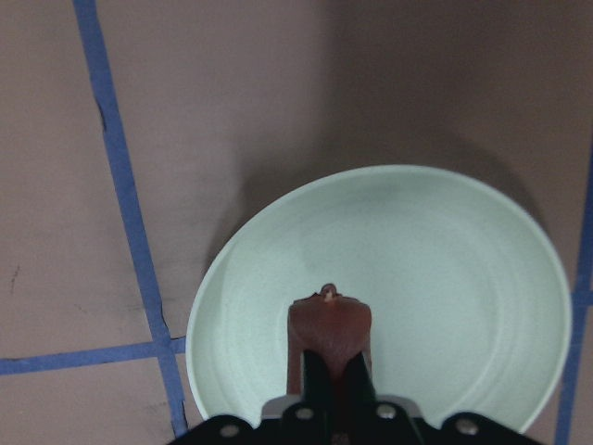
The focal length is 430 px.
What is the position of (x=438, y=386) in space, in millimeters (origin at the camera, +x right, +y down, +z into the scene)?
(82, 98, 255)

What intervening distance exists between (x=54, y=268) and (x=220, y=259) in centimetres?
9.7

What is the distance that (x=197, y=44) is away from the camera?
0.20m

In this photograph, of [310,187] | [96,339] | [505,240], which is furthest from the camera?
[96,339]

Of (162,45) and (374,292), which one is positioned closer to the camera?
(162,45)

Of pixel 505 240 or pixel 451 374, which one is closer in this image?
pixel 505 240

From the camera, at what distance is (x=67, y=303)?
0.764 ft

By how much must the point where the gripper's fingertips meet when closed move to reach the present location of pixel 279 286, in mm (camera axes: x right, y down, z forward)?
(-23, -24, 69)

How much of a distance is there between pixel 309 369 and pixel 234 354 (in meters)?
0.10

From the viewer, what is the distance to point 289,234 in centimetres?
21.9

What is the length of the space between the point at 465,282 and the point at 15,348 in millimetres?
254

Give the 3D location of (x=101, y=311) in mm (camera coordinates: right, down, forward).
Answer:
(-109, 49, 235)

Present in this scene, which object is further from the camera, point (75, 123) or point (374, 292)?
point (374, 292)

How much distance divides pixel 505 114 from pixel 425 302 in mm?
106

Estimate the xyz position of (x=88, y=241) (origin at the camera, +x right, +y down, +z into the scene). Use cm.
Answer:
(-11.0, 1.0, 22.3)

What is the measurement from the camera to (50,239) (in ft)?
0.73

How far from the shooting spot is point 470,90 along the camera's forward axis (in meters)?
0.21

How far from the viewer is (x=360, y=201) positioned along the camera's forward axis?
0.22 m

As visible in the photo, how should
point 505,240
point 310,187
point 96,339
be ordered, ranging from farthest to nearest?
point 96,339 → point 505,240 → point 310,187

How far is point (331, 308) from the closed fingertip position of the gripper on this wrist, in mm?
26

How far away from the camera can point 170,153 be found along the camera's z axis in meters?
0.21

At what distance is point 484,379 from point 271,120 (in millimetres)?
192

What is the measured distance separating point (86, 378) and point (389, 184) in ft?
0.67

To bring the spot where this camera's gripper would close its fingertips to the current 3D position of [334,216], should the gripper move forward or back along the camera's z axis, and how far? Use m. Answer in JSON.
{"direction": "forward", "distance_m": 0.058}

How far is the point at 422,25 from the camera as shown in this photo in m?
0.20

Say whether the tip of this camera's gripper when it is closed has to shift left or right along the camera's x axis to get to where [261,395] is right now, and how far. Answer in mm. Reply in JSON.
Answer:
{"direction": "left", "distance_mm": 34}

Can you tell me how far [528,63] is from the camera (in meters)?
0.20
